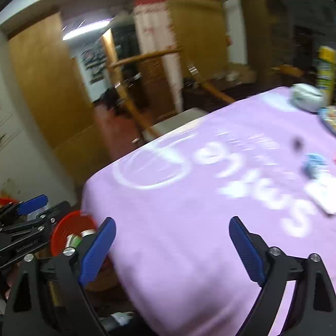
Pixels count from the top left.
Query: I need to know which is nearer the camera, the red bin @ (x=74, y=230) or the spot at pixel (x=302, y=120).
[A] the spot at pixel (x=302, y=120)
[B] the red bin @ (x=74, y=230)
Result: A
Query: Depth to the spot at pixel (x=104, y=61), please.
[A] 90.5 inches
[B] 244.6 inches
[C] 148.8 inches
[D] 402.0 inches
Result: C
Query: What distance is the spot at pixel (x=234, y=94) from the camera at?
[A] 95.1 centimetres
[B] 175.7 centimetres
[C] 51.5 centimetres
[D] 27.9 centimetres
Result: B
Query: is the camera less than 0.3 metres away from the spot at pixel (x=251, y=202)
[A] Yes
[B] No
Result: A
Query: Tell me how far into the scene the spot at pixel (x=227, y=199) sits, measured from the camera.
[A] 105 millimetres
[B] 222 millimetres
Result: B
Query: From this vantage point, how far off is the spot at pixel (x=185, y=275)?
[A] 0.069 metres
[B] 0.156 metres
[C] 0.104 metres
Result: B
